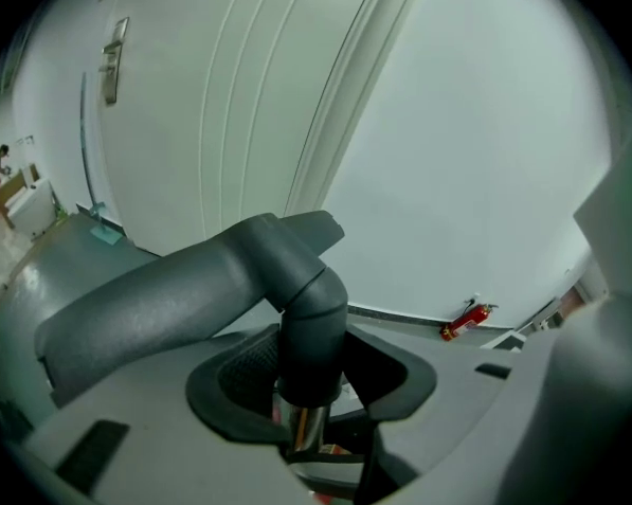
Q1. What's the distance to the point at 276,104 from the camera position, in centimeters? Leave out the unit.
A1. 31.1

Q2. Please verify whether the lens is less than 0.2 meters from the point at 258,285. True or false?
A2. True.

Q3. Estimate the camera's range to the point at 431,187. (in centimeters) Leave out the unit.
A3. 43.3

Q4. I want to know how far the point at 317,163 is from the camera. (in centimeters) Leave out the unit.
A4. 41.6

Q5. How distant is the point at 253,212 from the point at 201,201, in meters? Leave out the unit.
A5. 0.207

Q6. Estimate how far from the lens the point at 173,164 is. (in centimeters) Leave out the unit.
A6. 39.3

